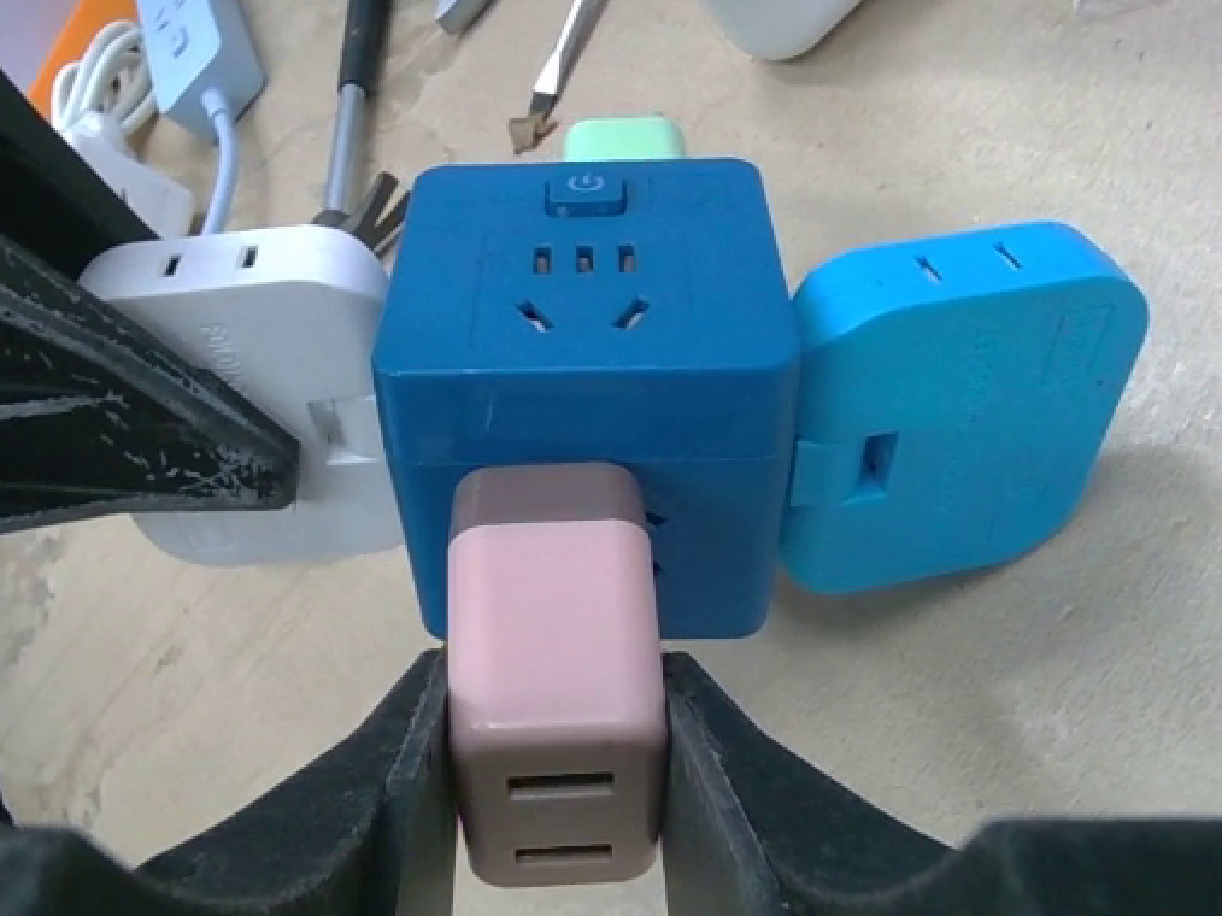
If the blue cube socket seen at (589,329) and the white plug seen at (261,302) were packed into a tray keeping their left-to-right order from the photo, which end would the white plug seen at (261,302) go in, right or left? left
With x counting up from the image's left edge, would assigning the white plug seen at (261,302)'s x to the blue cube socket by mistake give an x that is too large or too small? too small
